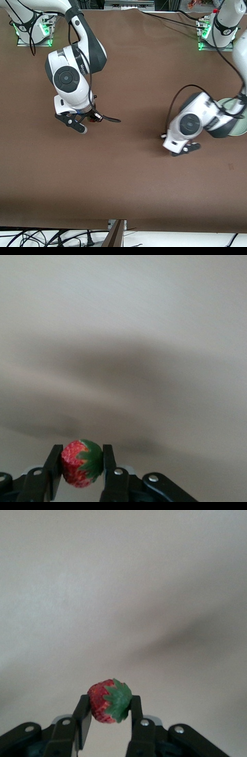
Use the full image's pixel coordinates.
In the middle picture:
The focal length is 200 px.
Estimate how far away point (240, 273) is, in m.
0.140
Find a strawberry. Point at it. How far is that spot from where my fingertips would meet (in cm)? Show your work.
Where the fingertips would meet: pixel (82, 456), depth ~ 16.4 cm
Strawberry: pixel (77, 463), depth ~ 12.9 cm
Ahead = object depth - fingertip depth = 12.9 - 16.4 = -3.5 cm
Right of the fingertips ~ -0.1 cm
Down from the fingertips ~ -0.9 cm
Total distance = sqrt(ahead**2 + right**2 + down**2) = sqrt((-3.5)**2 + (-0.1)**2 + (-0.9)**2) = 3.6 cm
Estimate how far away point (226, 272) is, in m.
0.141
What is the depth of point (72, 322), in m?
0.163
